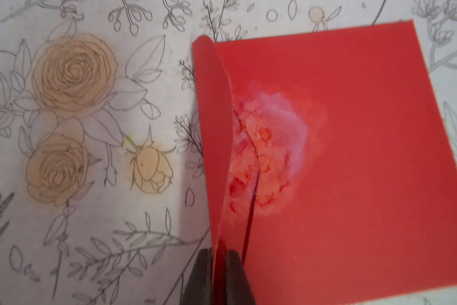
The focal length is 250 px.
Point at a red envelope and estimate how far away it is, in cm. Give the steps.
Location: (361, 174)
Endpoints: (207, 183), (448, 139)
Apparent span = sqrt((448 - 207)^2 + (183 - 139)^2) = 245 px
True span: about 11.1 cm
Depth = focal length * true span / apparent span = 250 * 11.1 / 245 = 11.3 cm
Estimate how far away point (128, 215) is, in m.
0.105
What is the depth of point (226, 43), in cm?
12.4
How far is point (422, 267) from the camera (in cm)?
10.1
